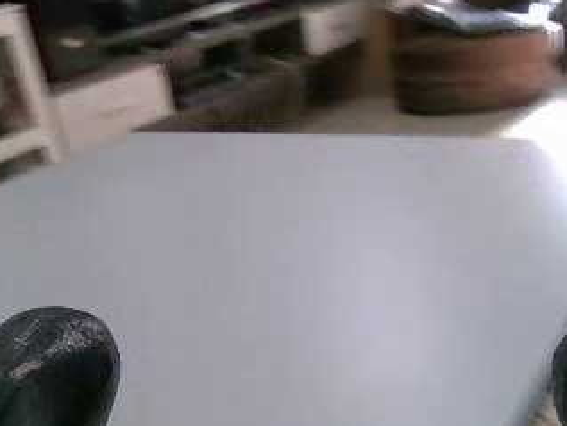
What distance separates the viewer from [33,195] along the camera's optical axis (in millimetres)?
895

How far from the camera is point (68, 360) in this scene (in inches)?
3.41

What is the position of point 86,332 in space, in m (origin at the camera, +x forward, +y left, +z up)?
(0.091, 0.025, -0.015)

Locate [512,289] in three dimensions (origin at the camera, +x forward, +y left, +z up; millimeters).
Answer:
(460, -144, -49)

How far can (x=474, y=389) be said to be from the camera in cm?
36.6

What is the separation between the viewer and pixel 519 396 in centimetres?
35.5

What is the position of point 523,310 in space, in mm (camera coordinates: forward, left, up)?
(433, -142, -59)

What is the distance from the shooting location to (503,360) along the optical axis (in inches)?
15.20

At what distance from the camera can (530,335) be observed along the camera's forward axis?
0.405 m

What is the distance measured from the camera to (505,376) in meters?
0.372

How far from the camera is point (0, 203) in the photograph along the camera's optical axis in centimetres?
89.7

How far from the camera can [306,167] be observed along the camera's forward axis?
819 millimetres
